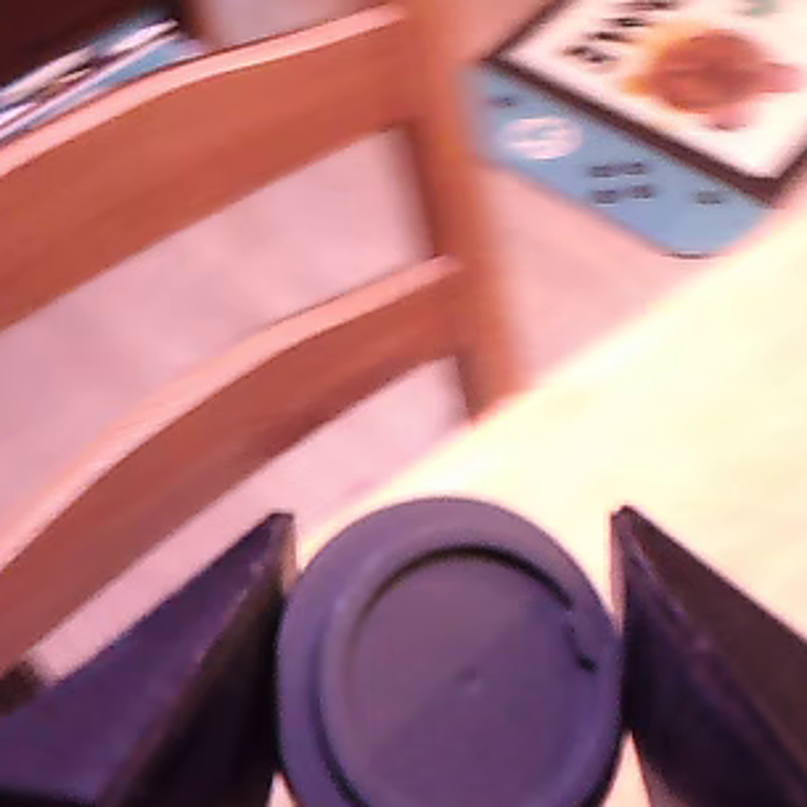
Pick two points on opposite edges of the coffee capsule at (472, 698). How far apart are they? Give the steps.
Real size ≈ 3.2 cm
Edges: (276, 698), (617, 698)
Apparent size = 617 − 276 = 341 px
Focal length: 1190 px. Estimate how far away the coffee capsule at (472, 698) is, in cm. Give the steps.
Distance from the camera = focal length × real size / apparent size = 1190 × 3.2 / 341 = 11.2 cm
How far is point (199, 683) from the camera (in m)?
0.092
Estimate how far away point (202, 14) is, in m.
1.342
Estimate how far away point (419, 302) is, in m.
0.542
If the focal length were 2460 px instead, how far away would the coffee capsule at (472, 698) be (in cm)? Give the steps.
Distance from the camera = focal length × real size / apparent size = 2460 × 3.2 / 341 = 23.1 cm
